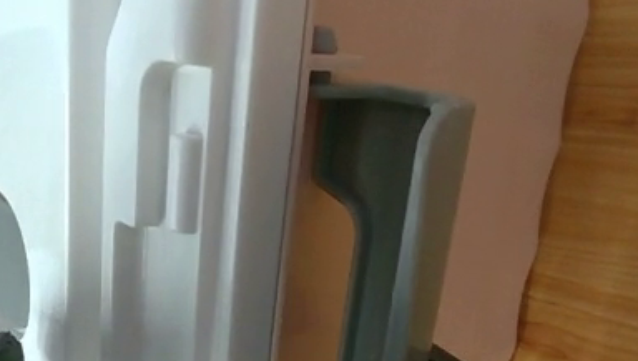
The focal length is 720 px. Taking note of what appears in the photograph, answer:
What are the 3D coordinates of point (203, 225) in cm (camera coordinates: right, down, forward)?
(-1.8, 0.7, 10.9)

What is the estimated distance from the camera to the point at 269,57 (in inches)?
4.17

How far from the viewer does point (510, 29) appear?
0.611 ft

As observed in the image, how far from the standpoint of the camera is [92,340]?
0.135 meters

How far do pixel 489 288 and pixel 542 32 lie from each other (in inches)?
2.82

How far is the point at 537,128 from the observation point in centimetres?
21.1

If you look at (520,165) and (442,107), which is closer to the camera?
(442,107)

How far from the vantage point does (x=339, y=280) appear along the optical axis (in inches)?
5.17

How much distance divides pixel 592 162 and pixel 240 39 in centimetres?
15.0

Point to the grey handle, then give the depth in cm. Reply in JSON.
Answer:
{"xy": [387, 343], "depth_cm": 11.4}

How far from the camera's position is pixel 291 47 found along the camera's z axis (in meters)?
0.108

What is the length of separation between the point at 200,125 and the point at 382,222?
0.111 feet

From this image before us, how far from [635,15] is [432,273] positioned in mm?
138

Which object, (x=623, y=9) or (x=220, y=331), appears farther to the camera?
(x=623, y=9)

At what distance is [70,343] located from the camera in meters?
0.136

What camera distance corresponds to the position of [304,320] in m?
0.129

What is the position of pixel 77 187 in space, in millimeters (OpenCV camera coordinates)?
(-45, 1, 130)
